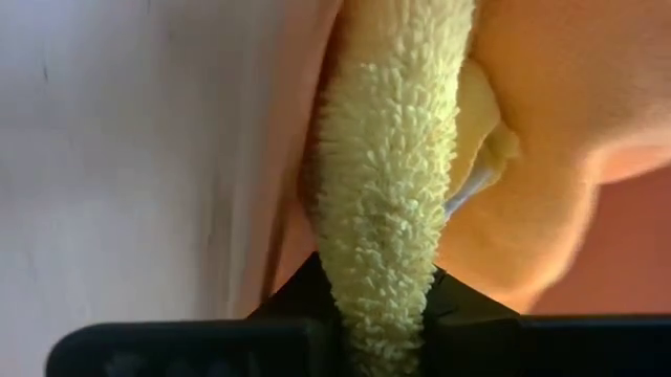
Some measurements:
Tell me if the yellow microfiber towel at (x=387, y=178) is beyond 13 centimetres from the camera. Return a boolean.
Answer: false
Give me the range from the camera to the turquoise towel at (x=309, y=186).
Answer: turquoise towel not visible
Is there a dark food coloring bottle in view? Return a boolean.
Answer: false
